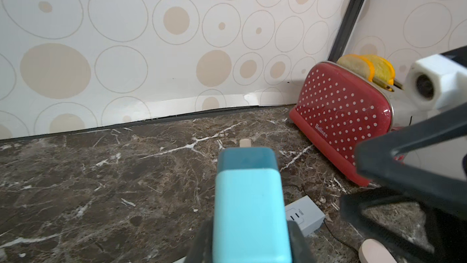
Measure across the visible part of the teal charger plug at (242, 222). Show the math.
Real size ≈ 2.5 cm
Edges: (213, 225), (286, 220)
Apparent size = √((286 − 213)² + (225 − 220)²) = 73 px
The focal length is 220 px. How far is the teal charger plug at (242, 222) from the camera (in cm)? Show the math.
Distance from the camera = focal length × real size / apparent size = 220 × 2.5 / 73 = 7.5 cm
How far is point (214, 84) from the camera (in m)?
0.65
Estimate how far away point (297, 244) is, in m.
0.08
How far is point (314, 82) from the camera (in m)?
0.57
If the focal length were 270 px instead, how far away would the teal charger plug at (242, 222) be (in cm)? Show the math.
Distance from the camera = focal length × real size / apparent size = 270 × 2.5 / 73 = 9.2 cm
